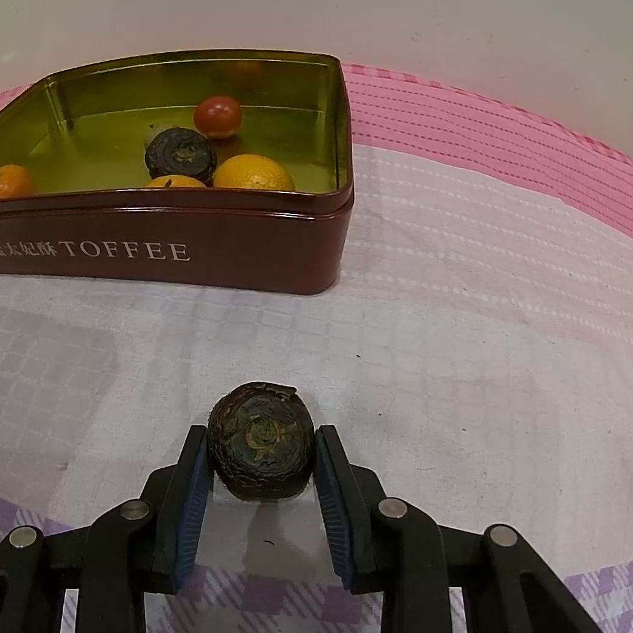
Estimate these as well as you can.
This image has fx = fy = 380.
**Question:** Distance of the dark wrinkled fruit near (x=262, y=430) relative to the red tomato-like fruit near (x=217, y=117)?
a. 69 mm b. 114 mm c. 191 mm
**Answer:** c. 191 mm

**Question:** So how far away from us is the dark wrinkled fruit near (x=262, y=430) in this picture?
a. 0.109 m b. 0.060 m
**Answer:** a. 0.109 m

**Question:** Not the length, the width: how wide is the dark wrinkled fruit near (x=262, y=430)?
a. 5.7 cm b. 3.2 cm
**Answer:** b. 3.2 cm

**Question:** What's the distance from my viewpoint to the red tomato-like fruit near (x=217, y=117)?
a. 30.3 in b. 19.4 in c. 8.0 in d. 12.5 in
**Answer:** c. 8.0 in

